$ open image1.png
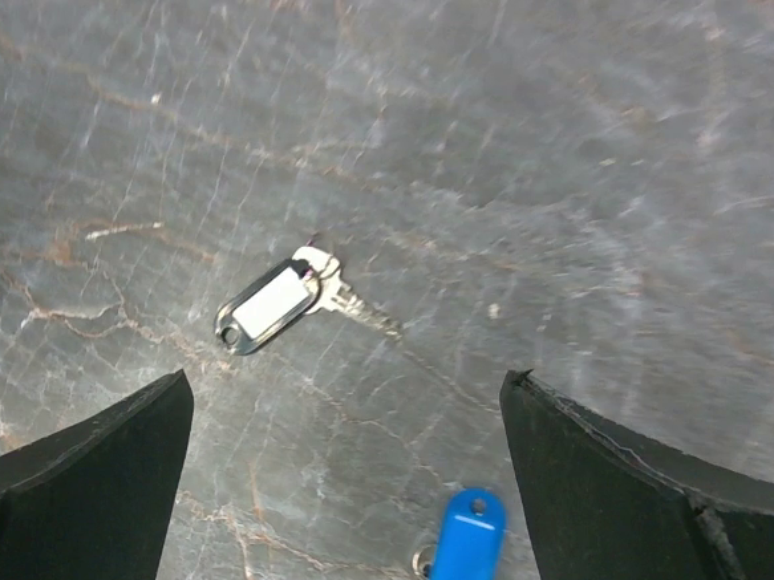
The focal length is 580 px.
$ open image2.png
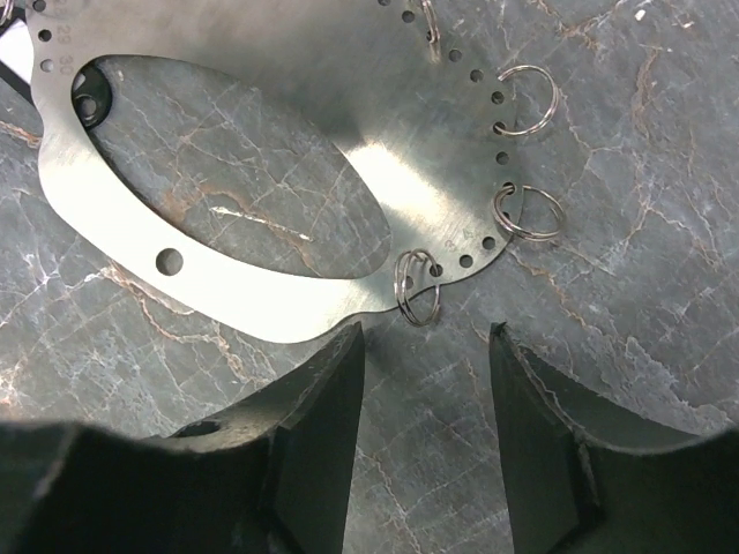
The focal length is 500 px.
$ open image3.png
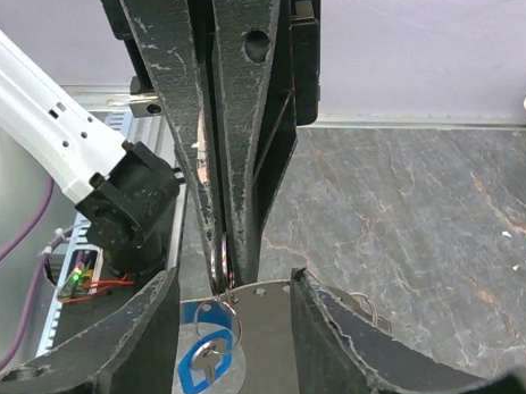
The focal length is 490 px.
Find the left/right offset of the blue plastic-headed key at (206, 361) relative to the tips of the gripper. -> left 10 millimeters
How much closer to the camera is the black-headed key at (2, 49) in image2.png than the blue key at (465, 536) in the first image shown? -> 49 millimeters
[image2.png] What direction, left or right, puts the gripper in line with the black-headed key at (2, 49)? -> left
